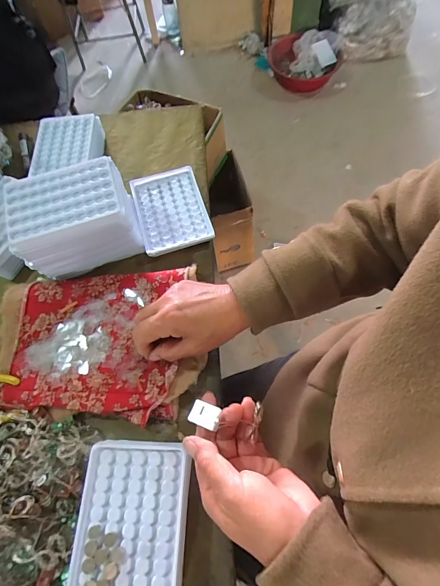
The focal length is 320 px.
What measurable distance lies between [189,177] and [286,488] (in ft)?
1.315

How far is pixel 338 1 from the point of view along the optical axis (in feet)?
4.475

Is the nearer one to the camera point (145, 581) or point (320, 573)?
point (320, 573)

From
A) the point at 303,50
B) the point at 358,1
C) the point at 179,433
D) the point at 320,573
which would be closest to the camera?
the point at 320,573

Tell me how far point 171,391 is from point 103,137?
0.416m

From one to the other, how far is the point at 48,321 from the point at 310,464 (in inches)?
13.53

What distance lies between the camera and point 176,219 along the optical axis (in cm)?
43.5

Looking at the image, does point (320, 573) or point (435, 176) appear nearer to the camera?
point (320, 573)

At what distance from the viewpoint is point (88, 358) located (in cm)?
36.6

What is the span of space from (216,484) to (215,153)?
3.021 feet

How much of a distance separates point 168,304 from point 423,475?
0.236 meters

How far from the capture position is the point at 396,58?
60.63 inches

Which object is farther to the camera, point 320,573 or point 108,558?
point 108,558

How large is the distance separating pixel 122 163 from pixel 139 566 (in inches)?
19.40

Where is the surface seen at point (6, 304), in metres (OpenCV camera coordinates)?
(-0.249, 0.013, 0.375)

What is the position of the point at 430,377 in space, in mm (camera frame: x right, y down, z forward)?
(129, 51, 191)

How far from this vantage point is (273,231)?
4.016 ft

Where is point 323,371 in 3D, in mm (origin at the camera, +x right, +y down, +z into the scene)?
(135, 102, 411)

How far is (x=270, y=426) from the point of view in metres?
0.430

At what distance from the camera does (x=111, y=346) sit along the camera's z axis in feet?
1.222

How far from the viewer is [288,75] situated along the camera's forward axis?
4.935ft

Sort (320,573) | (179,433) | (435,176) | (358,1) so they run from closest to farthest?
(320,573) < (435,176) < (179,433) < (358,1)

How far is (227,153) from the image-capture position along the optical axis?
39.24 inches
